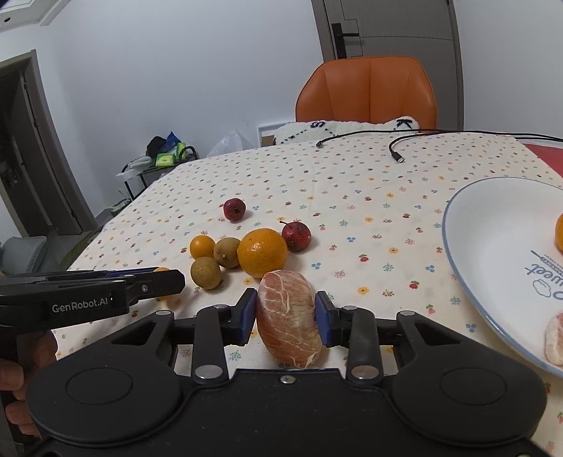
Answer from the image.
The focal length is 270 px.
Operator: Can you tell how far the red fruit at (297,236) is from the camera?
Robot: approx. 0.218 meters
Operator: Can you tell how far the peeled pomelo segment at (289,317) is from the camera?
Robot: approx. 0.116 meters
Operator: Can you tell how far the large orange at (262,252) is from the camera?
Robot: approx. 0.189 meters
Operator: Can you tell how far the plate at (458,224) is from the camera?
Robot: approx. 0.161 meters
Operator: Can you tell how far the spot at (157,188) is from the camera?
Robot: approx. 0.456 meters
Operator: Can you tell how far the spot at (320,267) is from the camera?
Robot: approx. 0.204 meters
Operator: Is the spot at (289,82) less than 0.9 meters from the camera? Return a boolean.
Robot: false
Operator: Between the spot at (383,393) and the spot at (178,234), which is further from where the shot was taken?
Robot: the spot at (178,234)
